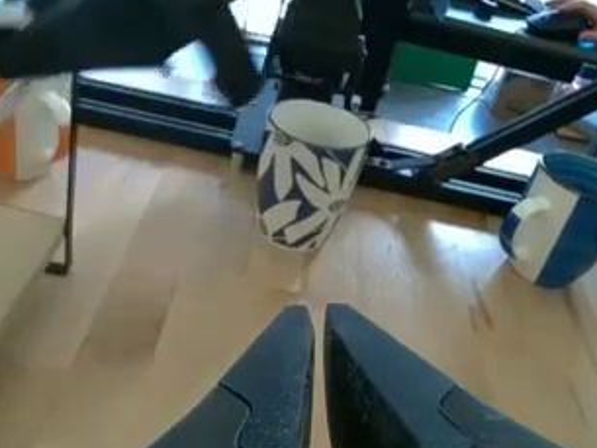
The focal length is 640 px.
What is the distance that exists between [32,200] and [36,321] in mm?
141

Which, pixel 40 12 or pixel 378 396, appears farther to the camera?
pixel 40 12

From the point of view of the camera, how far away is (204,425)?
0.210ft

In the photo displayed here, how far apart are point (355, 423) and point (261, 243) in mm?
461

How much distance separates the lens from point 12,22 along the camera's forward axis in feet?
0.889

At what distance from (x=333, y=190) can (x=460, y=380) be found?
0.170 meters

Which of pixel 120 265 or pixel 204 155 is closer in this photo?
pixel 120 265

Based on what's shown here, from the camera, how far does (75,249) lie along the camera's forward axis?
481 millimetres

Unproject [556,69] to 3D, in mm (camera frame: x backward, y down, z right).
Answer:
(-1076, -257, 425)

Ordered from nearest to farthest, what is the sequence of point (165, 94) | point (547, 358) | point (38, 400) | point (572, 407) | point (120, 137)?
point (38, 400) → point (572, 407) → point (547, 358) → point (120, 137) → point (165, 94)

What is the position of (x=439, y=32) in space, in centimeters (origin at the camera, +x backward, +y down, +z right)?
(-105.2, -31.5, 22.8)

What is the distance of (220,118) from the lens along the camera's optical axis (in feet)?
2.221

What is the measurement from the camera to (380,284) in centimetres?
53.4

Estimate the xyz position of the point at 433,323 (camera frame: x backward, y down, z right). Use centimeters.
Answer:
(-51.0, 7.9, 10.5)

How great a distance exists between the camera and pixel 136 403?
380 mm

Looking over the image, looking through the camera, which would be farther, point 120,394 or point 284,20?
point 284,20

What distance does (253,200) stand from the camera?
1.950 feet

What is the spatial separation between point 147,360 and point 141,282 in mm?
76

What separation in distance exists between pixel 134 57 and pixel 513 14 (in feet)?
3.257

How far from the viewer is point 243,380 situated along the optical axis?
0.075m

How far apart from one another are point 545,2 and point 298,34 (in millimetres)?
790

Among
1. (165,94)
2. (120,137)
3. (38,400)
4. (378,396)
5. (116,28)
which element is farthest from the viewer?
(165,94)

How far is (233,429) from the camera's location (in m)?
0.063
